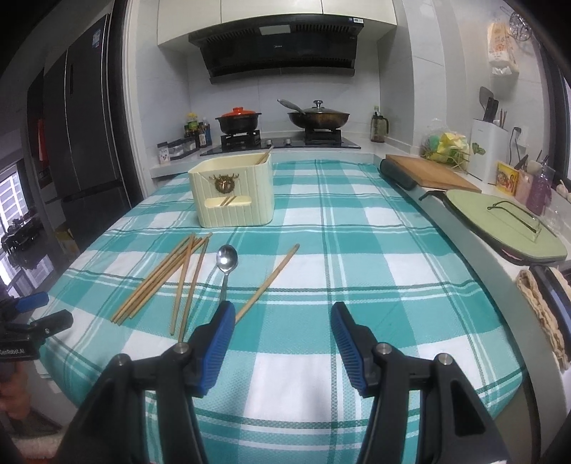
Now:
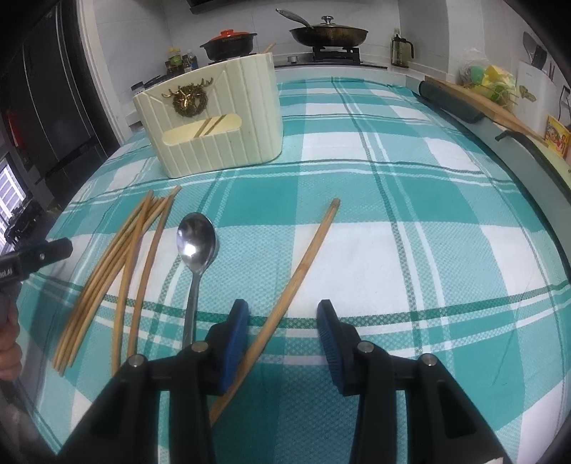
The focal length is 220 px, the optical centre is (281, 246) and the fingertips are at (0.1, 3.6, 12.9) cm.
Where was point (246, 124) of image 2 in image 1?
[254, 203]
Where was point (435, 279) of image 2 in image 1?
[343, 276]
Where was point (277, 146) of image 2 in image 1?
[270, 216]
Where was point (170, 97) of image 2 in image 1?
[213, 180]
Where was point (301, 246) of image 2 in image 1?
[277, 263]
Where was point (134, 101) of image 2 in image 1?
[189, 175]
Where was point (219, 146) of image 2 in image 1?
[237, 213]
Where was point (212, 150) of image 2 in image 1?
[233, 214]
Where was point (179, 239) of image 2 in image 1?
[219, 256]
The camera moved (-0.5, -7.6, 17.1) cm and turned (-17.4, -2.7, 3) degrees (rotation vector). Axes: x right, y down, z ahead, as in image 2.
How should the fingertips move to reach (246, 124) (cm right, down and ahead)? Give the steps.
Same point in image 1: (254, 203)
Lens distortion: too large to triangulate
Depth by eye ~ 19.7 cm
Right of the camera ~ -3.5 cm
Down from the camera ~ -12.4 cm
Offset = (right, down, depth) - fingertips = (-3.5, -12.4, 19.7) - (0.1, 3.6, 12.9) = (-3.6, -16.0, 6.8) cm
Between the fingers? no
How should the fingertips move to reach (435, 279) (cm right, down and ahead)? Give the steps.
Same point in image 1: (343, 276)
Lens distortion: too large to triangulate
Depth by eye ~ 12.3 cm
Right of the camera ~ 10.6 cm
Down from the camera ~ 2.3 cm
Offset = (right, down, depth) - fingertips = (10.6, 2.3, 12.3) - (0.1, 3.6, 12.9) = (10.5, -1.3, -0.6) cm
Between the fingers? no
